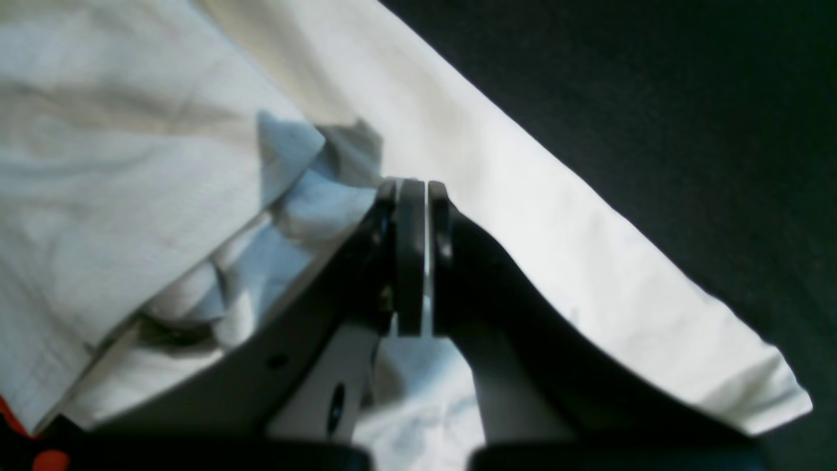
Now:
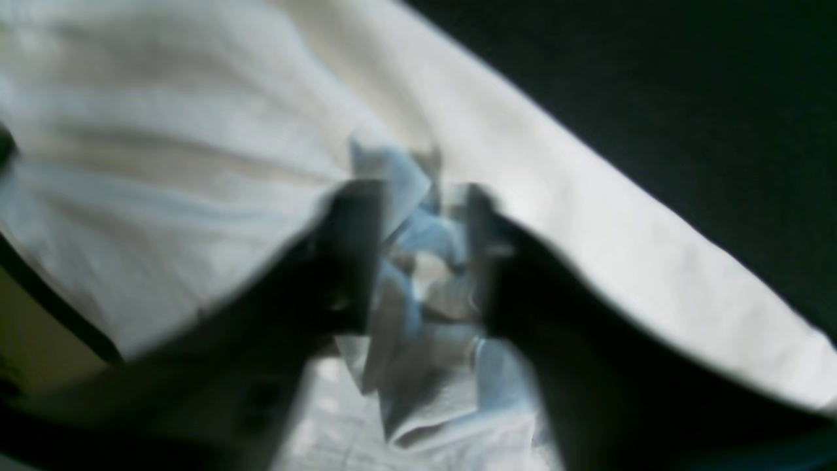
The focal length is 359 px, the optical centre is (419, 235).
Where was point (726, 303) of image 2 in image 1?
[627, 271]
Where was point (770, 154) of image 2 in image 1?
[668, 120]
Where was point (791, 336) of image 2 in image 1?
[681, 300]
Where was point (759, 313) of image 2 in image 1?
[655, 279]
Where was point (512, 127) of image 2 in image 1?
[415, 80]
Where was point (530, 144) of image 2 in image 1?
[435, 101]
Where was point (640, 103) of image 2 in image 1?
[548, 60]
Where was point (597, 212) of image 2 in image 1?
[506, 179]
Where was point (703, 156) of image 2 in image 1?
[608, 121]
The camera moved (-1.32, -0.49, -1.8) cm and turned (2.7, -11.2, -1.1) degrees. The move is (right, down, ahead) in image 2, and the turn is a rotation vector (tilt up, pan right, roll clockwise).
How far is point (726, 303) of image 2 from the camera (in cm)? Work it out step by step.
Match in image 1: (627, 271)
Lens distortion: small
Without the rotation = (627, 271) rotated by (-2.7, 11.2, 1.1) degrees = (735, 300)
Disparity in x = 735 - 726 = 9 px, too small to triangulate
Depth ≈ 15.2 cm
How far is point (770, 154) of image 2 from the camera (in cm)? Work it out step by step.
Match in image 1: (668, 120)
Lens distortion: small
Without the rotation = (668, 120) rotated by (-2.7, 11.2, 1.1) degrees = (787, 126)
Disparity in y = 126 - 154 = -28 px
Pixels from centre = 126 - 235 = -109 px
Depth = (focal length · move down - pixels from centre · move ahead) / disparity = (359 · (-0.49) - (-109) · (-1.8)) / (-28) = (-175.91 - 196.2) / (-28) = -372.11 / (-28) = 13.3 cm
